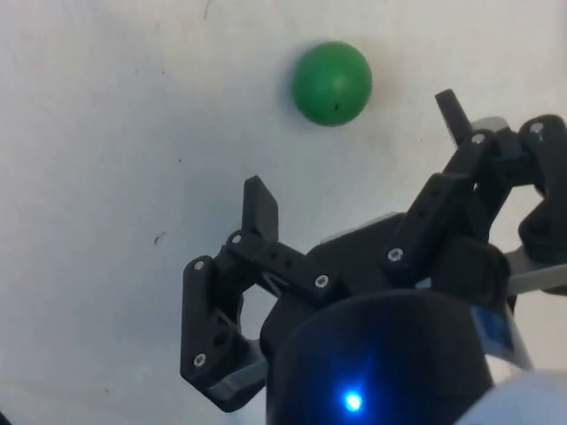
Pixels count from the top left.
Query: Can you estimate how wide the ball near x=332, y=84 actually is in centimeters? Roughly is fine.
Result: Approx. 4 centimeters.
Query: Give the depth of the ball near x=332, y=84 relative to the camera. (in centimeters) Roughly is fine.
Result: Approx. 28 centimeters.
